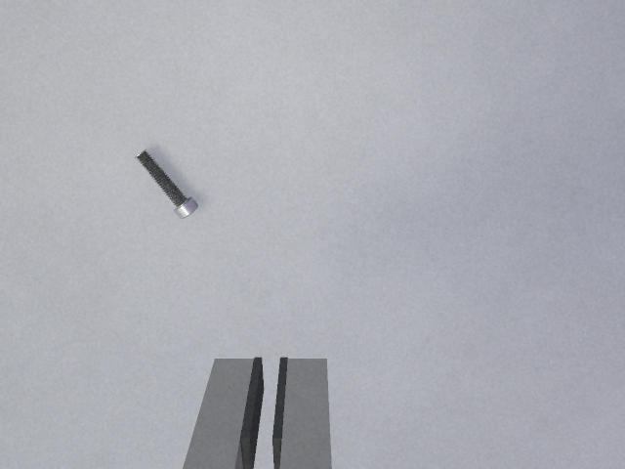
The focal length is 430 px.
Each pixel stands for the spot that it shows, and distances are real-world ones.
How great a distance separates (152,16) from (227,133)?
39 millimetres

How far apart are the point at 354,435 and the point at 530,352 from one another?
0.09m

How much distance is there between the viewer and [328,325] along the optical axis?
6.86 inches

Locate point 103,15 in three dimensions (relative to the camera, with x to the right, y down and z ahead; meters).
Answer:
(-0.061, -0.064, 0.125)

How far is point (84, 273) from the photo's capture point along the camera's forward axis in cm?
16.4

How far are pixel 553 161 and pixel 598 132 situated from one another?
0.01 m

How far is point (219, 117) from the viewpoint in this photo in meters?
0.14

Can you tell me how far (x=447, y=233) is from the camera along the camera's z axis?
0.15 m

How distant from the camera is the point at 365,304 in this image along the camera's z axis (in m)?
0.17

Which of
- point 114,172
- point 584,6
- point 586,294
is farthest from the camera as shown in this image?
point 586,294

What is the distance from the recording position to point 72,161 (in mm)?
145

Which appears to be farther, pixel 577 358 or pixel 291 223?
pixel 577 358

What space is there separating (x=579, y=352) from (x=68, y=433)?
9.17 inches

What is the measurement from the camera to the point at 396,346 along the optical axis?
179mm

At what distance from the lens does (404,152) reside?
5.59 inches

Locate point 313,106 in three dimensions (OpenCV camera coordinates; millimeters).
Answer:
(0, -40, 136)

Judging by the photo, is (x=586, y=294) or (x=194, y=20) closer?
(x=194, y=20)
